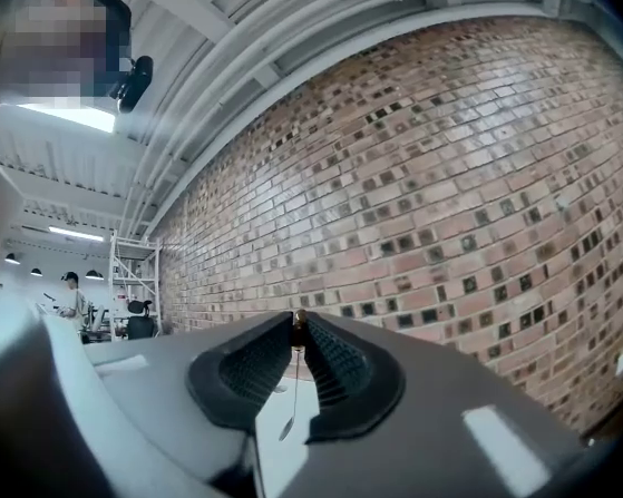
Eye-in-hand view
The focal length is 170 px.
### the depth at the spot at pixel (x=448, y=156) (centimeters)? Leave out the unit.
44.2

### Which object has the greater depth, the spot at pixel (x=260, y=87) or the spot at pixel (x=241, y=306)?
spot at pixel (x=260, y=87)

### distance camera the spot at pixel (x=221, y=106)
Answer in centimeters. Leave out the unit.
92.1

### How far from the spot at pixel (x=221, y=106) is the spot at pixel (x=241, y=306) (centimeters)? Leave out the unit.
144.5

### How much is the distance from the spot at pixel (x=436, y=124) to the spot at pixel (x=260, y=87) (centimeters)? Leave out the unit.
143.5

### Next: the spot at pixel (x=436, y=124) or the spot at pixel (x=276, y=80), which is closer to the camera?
spot at pixel (x=436, y=124)

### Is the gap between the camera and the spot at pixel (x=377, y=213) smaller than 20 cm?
No.

